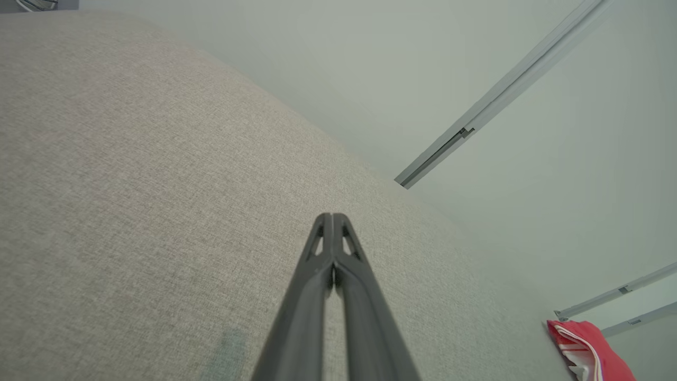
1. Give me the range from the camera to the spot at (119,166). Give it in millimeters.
It's about 176 mm away.
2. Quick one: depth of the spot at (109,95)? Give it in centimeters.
Looks like 21 cm.
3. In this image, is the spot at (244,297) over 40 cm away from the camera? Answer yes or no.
No
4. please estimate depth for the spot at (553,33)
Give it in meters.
The spot at (553,33) sits about 0.56 m away.
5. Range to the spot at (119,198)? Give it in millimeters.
163 mm.
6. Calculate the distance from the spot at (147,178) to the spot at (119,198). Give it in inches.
About 1 in apart.
